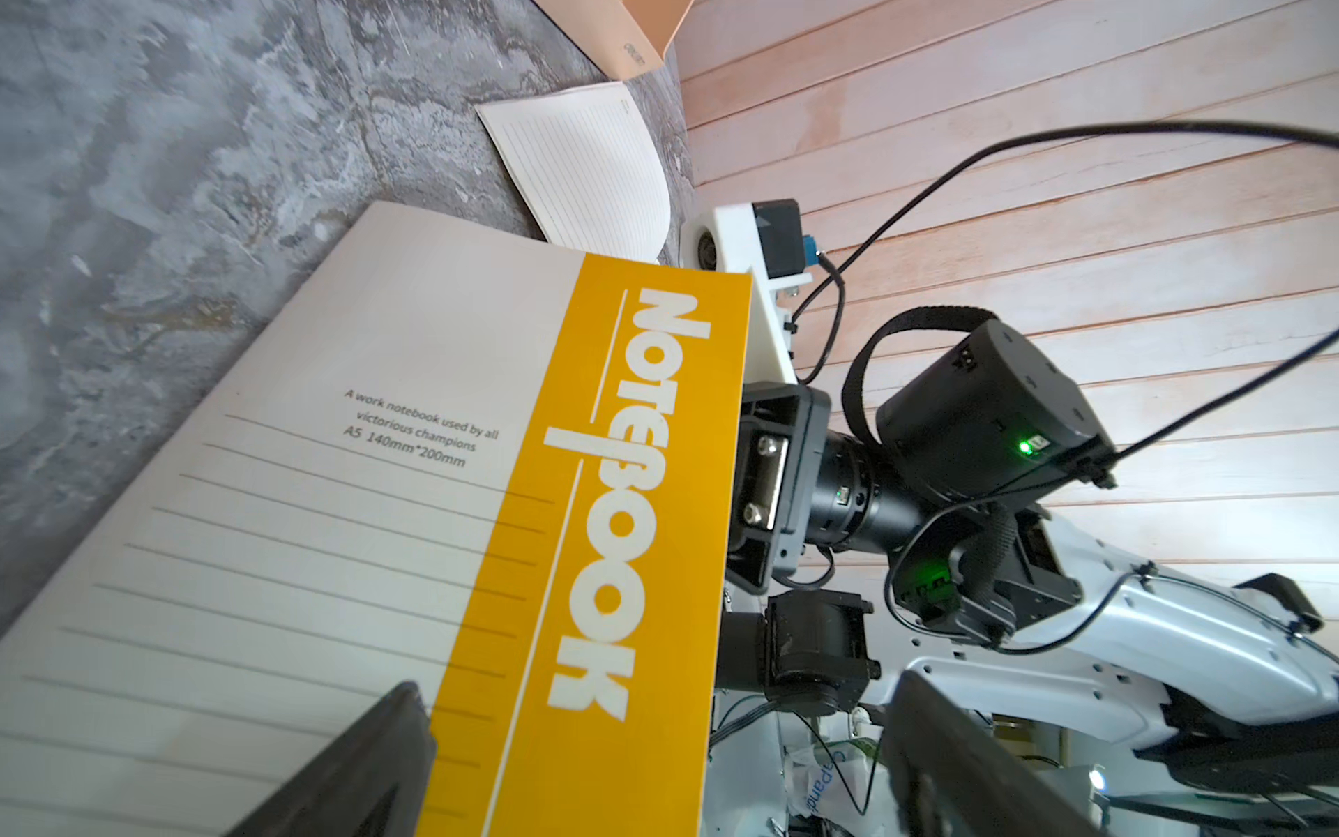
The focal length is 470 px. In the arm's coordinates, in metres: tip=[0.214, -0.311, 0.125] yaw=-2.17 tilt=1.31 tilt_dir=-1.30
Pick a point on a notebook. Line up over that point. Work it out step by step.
Notebook: at (434, 501)
Spot straight below the gripper: (581, 689)
Offset right in the picture ≈ -0.009 m
Offset up in the picture ≈ 0.040 m
Picture right, in the arm's axes = (cos(yaw), sin(yaw)) = (cos(-2.17), sin(-2.17)) = (-0.564, -0.826)
Picture up, in the arm's axes = (-sin(yaw), cos(yaw)) = (0.826, -0.564)
Move = offset right × picture right + offset up × picture up = -0.009 × (-0.564, -0.826) + 0.040 × (0.826, -0.564) = (0.038, -0.015) m
Target = tip + move = (0.214, -0.311) + (0.038, -0.015) = (0.252, -0.326) m
Distance to move = √(0.038² + (-0.015)²) = 0.041 m
Lined up before the move (within 0.02 m)? 0.041 ≥ 0.02, so no
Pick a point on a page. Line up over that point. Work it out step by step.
Page: at (574, 144)
Spot straight below the gripper: (581, 689)
Offset right in the picture ≈ 0.080 m
Offset up in the picture ≈ 0.273 m
Picture right, in the arm's axes = (cos(yaw), sin(yaw)) = (cos(-2.17), sin(-2.17)) = (-0.564, -0.826)
Picture up, in the arm's axes = (-sin(yaw), cos(yaw)) = (0.826, -0.564)
Move = offset right × picture right + offset up × picture up = 0.080 × (-0.564, -0.826) + 0.273 × (0.826, -0.564) = (0.180, -0.220) m
Target = tip + move = (0.214, -0.311) + (0.180, -0.220) = (0.394, -0.531) m
Distance to move = √(0.180² + (-0.220)²) = 0.284 m
Lined up before the move (within 0.02 m)? 0.284 ≥ 0.02, so no
